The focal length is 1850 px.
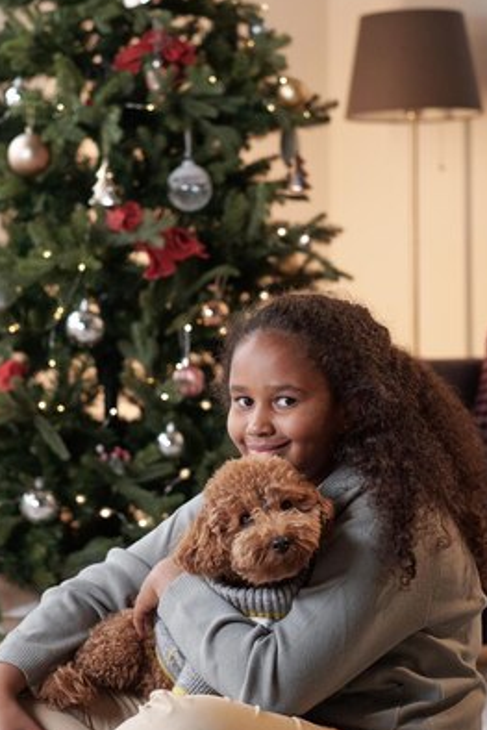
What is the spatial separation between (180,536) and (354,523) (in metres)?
0.28

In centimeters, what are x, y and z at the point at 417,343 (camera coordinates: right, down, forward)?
(54, -7, 577)

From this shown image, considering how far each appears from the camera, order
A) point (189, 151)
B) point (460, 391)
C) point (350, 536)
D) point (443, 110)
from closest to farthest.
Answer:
point (350, 536)
point (189, 151)
point (460, 391)
point (443, 110)

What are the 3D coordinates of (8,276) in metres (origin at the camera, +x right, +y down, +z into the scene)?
(-0.45, -0.17, 3.50)

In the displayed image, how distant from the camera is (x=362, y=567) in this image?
2.01m

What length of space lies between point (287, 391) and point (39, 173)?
5.03ft

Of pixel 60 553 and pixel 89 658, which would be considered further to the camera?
pixel 60 553

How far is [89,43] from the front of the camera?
3749mm

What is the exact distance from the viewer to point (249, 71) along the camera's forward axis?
12.0 ft

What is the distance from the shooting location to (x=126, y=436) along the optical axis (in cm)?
365

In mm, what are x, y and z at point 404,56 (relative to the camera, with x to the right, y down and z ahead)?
(456, -873, 5228)

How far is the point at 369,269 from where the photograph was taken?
5.96 metres

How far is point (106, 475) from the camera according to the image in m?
3.54

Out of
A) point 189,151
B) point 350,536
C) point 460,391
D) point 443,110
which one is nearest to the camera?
point 350,536

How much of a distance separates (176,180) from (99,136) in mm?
208

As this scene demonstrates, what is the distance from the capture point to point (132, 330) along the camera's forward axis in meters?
3.57

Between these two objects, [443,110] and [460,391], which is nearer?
[460,391]

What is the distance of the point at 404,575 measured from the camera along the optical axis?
2.04 meters

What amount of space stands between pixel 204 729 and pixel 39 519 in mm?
1582

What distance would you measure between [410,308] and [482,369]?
133 centimetres

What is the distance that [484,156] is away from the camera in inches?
222

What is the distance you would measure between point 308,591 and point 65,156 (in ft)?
5.80

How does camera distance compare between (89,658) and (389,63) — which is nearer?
(89,658)
